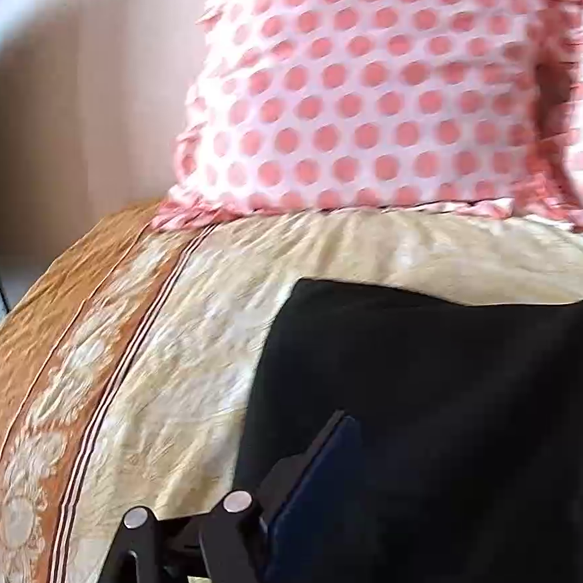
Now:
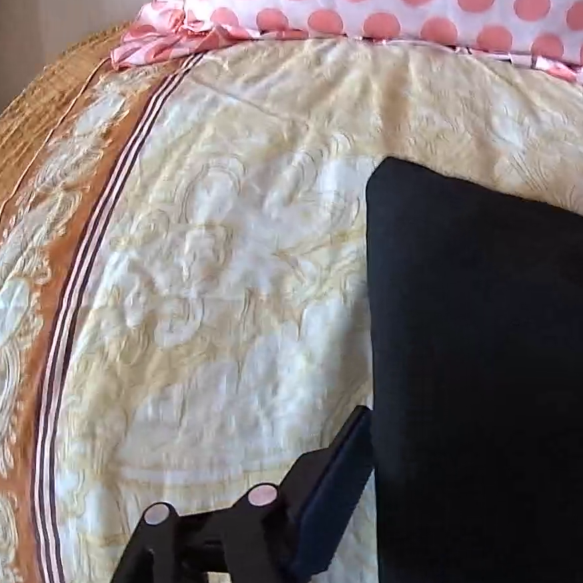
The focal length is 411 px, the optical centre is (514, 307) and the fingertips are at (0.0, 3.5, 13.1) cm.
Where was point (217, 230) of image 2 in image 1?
[217, 320]
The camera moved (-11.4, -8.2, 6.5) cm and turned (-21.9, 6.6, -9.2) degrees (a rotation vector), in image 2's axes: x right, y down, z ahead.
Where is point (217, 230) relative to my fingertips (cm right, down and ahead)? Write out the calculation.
Match in image 1: (217, 320)
Lens distortion: noticeable, but triangulation still works here
Without the rotation = (217, 320) rotated by (21.9, -6.6, 9.2) degrees = (120, 86)
Shift in y = 86 - 230 = -144 px
Pixels from centre = 86 - 307 = -221 px
Depth = (focal length * move down - pixels from centre * move ahead) / shift = (411 * (-8.2) - (-221) * 6.5) / (-144) = (-3370.2 - (-1436.5)) / (-144) = -1933.7 / (-144) = 13.4 cm
Right of the camera ~ -12.2 cm
Down from the camera ~ -3.1 cm
Offset = (right, down, depth) - fingertips = (-12.2, -3.1, 13.4) - (0.0, 3.5, 13.1) = (-12.2, -6.6, 0.3) cm
Would the fingertips close on that exact spot? no
